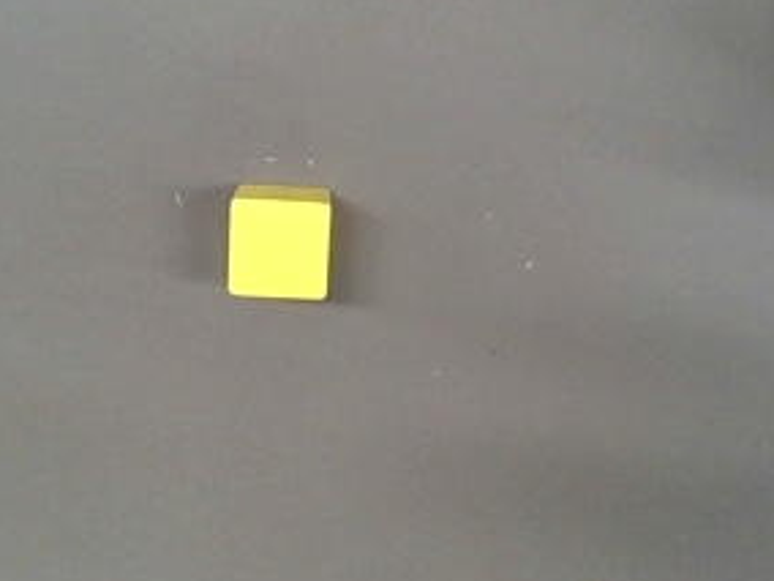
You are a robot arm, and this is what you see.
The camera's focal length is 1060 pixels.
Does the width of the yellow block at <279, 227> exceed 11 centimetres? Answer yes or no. no
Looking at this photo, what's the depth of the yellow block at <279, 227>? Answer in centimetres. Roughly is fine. approximately 52 centimetres
